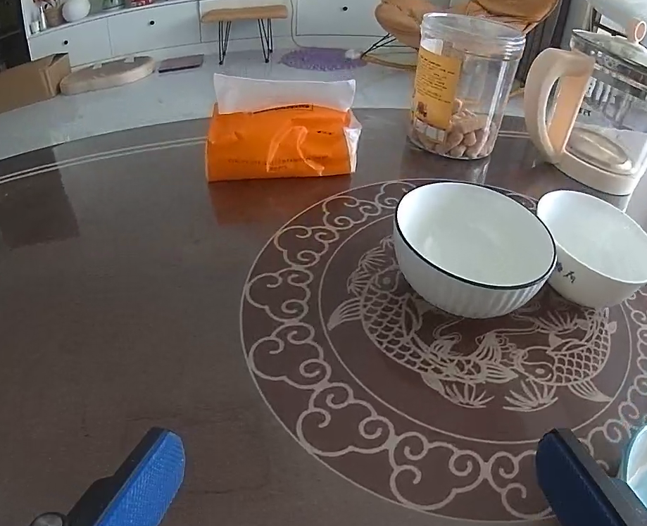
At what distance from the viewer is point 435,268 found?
0.813 feet

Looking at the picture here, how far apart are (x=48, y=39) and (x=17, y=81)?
1.214ft

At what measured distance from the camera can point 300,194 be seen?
405mm

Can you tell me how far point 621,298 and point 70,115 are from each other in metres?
2.393

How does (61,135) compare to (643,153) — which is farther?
(61,135)

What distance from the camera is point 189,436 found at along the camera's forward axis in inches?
8.96

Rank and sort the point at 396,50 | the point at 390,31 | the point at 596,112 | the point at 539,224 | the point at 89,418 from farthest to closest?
the point at 396,50, the point at 390,31, the point at 596,112, the point at 539,224, the point at 89,418

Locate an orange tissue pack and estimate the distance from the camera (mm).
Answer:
(281, 142), 404 mm

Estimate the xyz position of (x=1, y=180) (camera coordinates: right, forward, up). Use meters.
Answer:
(-0.426, 0.450, 0.121)

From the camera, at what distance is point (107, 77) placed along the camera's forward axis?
2.100 m

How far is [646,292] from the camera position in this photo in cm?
32.7

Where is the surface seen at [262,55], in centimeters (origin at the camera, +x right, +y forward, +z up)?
(-38.1, 240.2, 125.7)

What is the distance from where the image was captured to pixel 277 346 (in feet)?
0.911

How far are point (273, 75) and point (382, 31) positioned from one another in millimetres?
912

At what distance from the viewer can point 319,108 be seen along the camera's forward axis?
1.338ft

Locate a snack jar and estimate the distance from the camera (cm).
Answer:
(462, 87), 41.5 cm

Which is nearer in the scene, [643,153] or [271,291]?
[271,291]

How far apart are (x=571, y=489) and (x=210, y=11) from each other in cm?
276.4

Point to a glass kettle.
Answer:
[603,113]

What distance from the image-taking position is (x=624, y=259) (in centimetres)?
30.6
